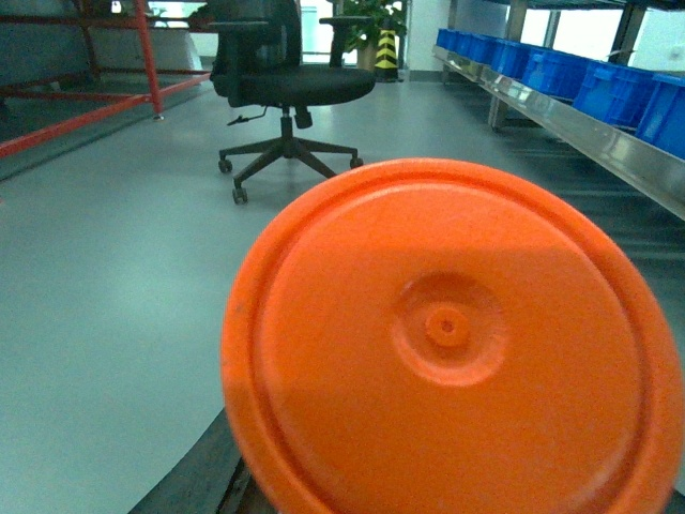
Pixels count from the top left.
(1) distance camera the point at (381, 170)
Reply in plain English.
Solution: The distance from the camera to the point at (381, 170) is 7.1 cm.
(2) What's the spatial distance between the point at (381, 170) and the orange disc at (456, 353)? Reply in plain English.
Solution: The point at (381, 170) and the orange disc at (456, 353) are 3.2 cm apart.
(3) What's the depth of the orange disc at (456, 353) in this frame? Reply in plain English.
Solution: The distance between the lens and the orange disc at (456, 353) is 6.9 cm.
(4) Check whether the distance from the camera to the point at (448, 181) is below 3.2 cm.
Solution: No.
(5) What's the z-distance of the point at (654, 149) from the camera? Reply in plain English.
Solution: The image puts the point at (654, 149) at a depth of 102.1 cm.
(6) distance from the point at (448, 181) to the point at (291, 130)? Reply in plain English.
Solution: Measured in 3D, the distance from the point at (448, 181) to the point at (291, 130) is 184.7 cm.
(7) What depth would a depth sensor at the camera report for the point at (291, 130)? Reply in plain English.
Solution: Seen from the camera, the point at (291, 130) lies at a depth of 181.0 cm.
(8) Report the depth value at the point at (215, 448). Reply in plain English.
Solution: Looking through the camera, the point at (215, 448) is about 7.4 cm away.
